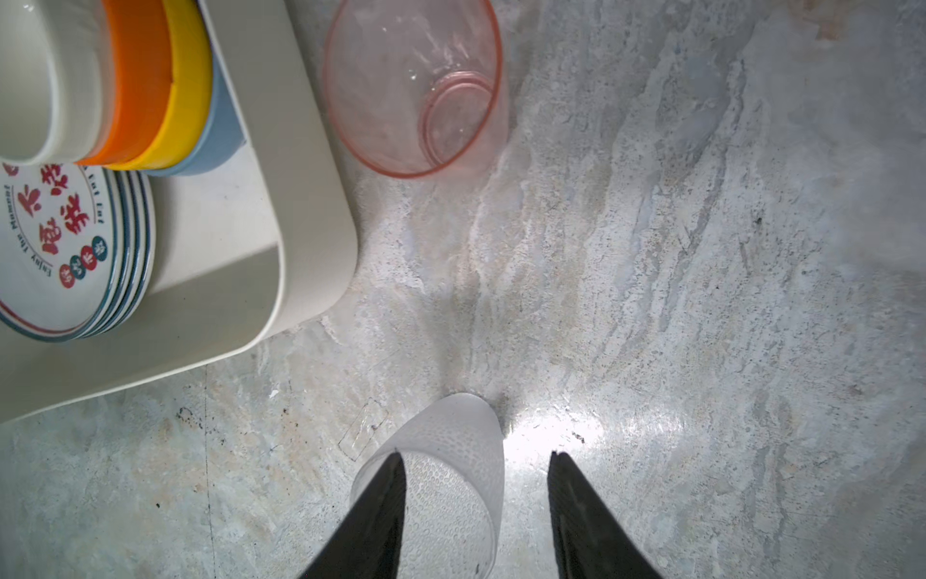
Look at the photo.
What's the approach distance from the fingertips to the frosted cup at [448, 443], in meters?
Estimated 0.043 meters.

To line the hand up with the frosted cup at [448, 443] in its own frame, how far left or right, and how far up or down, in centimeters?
It's 1.1 centimeters to the left and 4.2 centimeters down.

